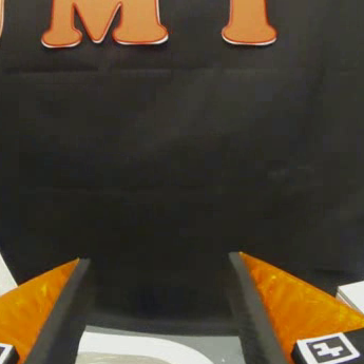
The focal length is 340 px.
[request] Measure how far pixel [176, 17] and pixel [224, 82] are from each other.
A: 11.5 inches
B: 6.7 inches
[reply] A
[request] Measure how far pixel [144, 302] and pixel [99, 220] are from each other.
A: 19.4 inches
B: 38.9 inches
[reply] A
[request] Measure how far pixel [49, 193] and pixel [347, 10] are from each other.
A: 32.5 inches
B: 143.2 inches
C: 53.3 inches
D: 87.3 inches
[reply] C
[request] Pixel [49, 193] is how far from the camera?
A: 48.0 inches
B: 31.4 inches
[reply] A
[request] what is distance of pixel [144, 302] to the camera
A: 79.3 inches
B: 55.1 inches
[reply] B
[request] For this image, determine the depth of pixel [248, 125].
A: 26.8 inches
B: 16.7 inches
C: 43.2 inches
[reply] C
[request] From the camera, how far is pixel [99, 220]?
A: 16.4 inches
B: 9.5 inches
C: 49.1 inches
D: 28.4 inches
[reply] C
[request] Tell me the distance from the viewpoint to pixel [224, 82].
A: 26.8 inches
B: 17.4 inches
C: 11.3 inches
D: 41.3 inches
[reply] D
